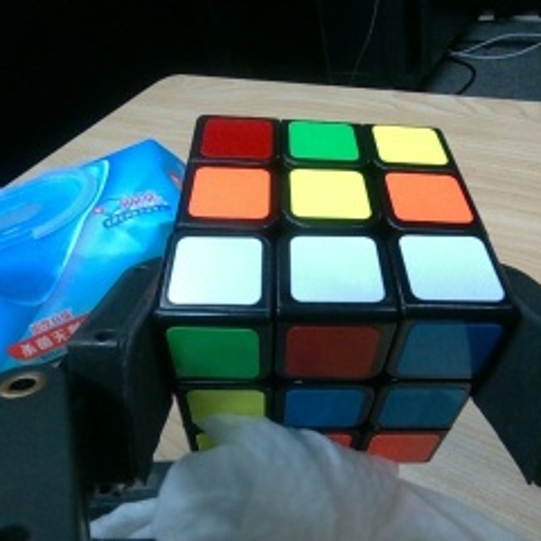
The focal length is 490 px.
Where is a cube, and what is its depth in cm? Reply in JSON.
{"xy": [334, 271], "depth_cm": 8.0}
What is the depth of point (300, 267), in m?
0.080
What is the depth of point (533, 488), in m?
0.192
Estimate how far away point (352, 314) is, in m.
0.075
